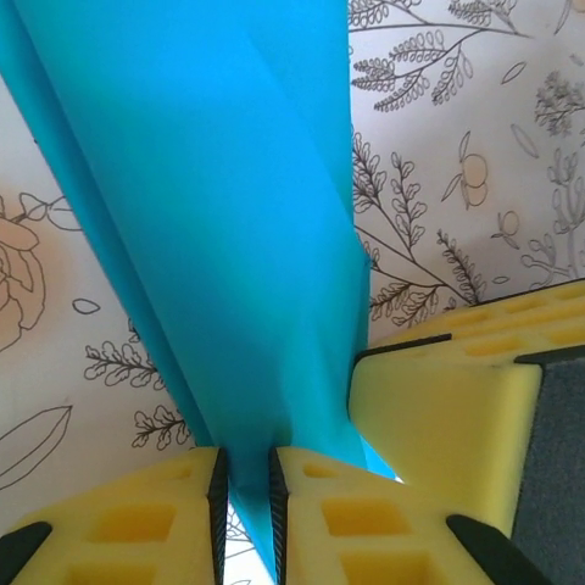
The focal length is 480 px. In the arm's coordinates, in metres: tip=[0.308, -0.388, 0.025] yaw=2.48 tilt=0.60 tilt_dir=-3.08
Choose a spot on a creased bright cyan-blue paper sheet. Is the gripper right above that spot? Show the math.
Creased bright cyan-blue paper sheet: pixel (189, 121)
Spot straight below the gripper: (239, 458)
Gap right in the image ≈ -0.011 m
Gap up in the image ≈ 0.065 m
Image right, in the arm's axes = (cos(yaw), sin(yaw)) = (cos(2.48), sin(2.48)) = (-0.789, 0.614)
Image up, in the arm's axes = (-sin(yaw), cos(yaw)) = (-0.614, -0.789)
Move = gap right × image right + gap up × image up = -0.011 × (-0.789, 0.614) + 0.065 × (-0.614, -0.789) = (-0.031, -0.058) m
New position = tip + move = (0.308, -0.388) + (-0.031, -0.058) = (0.277, -0.446) m
Length of the move = √((-0.031)² + (-0.058)²) = 0.066 m
Lined up (within 0.02 m)? 0.066 ≥ 0.02, so no
